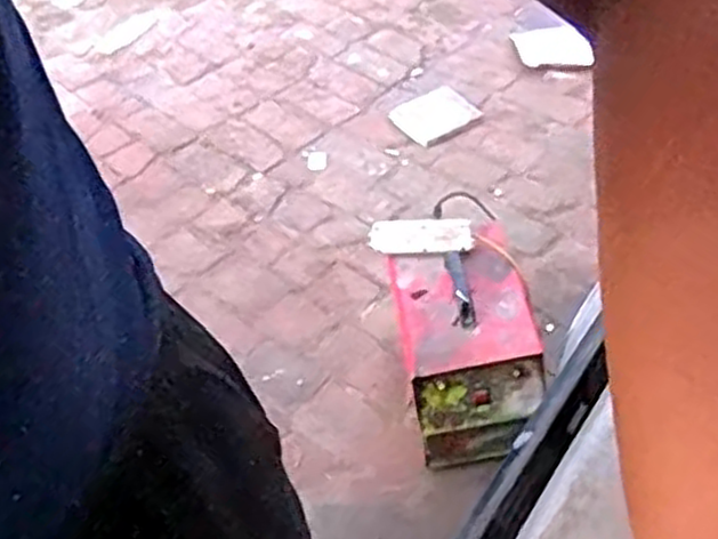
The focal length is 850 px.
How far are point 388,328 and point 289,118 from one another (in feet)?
2.61

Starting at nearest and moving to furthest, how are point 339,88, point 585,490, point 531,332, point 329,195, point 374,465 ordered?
point 585,490 → point 531,332 → point 374,465 → point 329,195 → point 339,88

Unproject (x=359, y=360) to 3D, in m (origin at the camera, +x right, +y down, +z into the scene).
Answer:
(0.000, 0.178, 1.671)

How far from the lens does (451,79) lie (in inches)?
91.70

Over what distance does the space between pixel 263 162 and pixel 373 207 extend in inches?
13.14

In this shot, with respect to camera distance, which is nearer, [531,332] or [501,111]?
[531,332]

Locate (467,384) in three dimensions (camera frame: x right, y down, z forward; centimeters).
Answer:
(17.4, 18.4, 135.4)

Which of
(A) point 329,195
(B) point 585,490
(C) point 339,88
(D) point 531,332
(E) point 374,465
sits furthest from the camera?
(C) point 339,88

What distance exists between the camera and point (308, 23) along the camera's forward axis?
2587 millimetres

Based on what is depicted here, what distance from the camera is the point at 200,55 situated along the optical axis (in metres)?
2.57

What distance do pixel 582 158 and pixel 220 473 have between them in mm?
1665

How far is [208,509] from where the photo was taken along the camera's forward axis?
1.946ft

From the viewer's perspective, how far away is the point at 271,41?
8.263 ft

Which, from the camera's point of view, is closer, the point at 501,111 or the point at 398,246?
the point at 398,246

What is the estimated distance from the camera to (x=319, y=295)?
5.899ft

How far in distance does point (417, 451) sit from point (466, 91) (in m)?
1.13

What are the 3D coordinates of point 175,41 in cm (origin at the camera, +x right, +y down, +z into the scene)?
(-56.0, -69.4, 262.4)

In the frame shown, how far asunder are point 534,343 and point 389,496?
381 millimetres

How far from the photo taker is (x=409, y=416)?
5.159ft

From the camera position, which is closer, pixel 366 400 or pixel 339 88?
pixel 366 400

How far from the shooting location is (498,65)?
2.33 m

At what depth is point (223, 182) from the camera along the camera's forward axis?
6.992ft

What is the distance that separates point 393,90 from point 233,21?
60.1 centimetres
